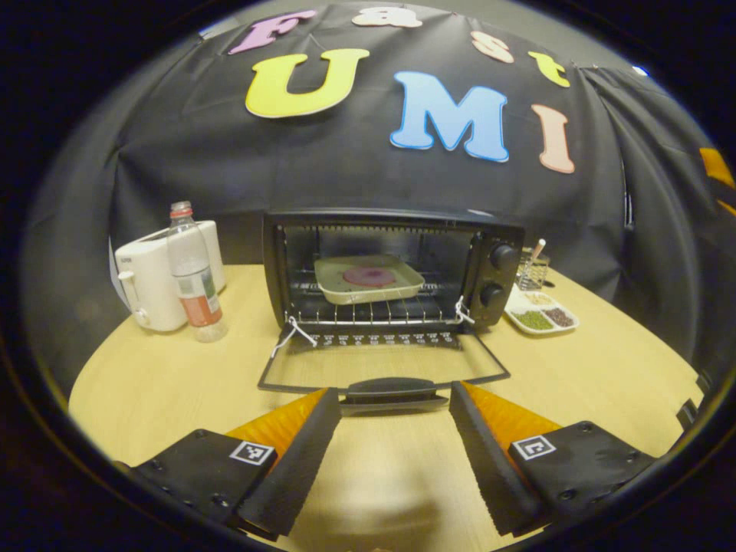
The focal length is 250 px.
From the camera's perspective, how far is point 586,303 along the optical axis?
17.93 inches

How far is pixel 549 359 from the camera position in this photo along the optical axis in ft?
0.972

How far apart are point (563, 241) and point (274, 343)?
0.914 meters

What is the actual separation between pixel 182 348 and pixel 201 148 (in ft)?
2.014

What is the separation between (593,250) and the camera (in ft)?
2.165

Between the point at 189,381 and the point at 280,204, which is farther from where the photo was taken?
the point at 280,204

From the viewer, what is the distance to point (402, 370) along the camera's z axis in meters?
0.306

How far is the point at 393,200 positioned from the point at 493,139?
0.375 m

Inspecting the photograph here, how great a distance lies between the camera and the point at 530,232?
63.9 centimetres

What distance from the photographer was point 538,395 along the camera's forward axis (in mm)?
232

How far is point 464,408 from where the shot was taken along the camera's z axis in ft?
0.344

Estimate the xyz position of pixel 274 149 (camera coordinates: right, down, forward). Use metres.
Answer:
(-0.255, -0.381, 0.538)

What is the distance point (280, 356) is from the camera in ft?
1.071

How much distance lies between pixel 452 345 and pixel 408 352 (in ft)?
0.243

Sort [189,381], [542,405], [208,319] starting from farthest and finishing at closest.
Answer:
[208,319] > [189,381] > [542,405]

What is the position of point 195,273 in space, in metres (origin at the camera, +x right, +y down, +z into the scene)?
(-0.261, -0.006, 0.304)

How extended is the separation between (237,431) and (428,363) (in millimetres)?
286

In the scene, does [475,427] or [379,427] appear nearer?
[475,427]

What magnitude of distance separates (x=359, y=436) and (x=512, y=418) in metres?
0.189

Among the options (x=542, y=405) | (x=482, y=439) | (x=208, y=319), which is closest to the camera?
(x=482, y=439)

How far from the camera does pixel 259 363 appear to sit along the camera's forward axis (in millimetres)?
310

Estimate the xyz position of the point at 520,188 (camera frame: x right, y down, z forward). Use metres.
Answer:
(0.452, -0.305, 0.589)

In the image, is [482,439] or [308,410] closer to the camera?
[482,439]
